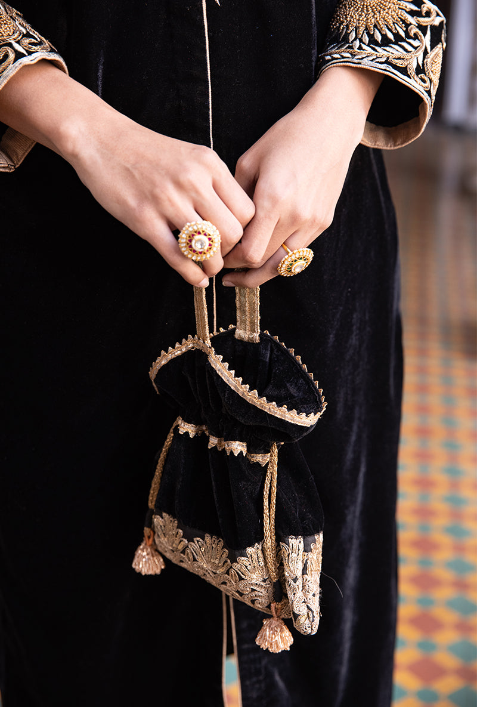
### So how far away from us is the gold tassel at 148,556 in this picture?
Close to 725 mm.

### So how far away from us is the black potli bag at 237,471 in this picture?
Close to 655 mm.

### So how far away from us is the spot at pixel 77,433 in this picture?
Close to 731 mm.

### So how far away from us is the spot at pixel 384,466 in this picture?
Close to 826 mm.

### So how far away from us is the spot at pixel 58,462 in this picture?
Close to 740 mm.

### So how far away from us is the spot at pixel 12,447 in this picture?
Close to 741 mm.

